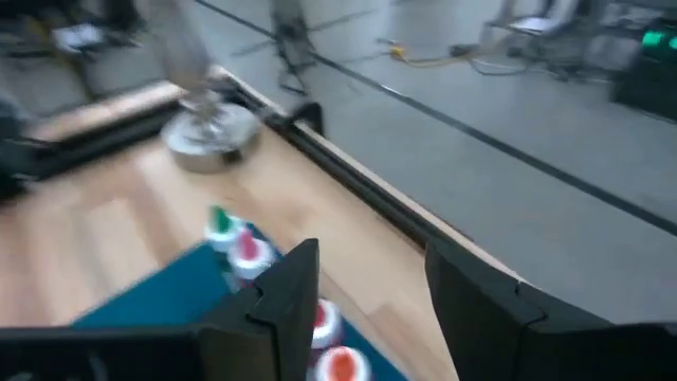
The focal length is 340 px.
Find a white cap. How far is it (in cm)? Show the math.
Position in the image: (344, 365)
Endpoints: (317, 363), (368, 363)
Apparent size = 368 - 317 = 51 px
Physical size: about 2.8 cm
Depth = focal length * physical size / apparent size = 340 * 2.8 / 51 = 18.7 cm
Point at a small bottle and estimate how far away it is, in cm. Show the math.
Position in the image: (250, 254)
Endpoints: (233, 267), (263, 241)
Apparent size = sqrt((263 - 233)^2 + (267 - 241)^2) = 40 px
Physical size: about 2.8 cm
Depth = focal length * physical size / apparent size = 340 * 2.8 / 40 = 23.8 cm
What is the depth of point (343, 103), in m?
2.26
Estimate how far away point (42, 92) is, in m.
2.38
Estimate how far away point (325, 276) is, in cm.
34.4
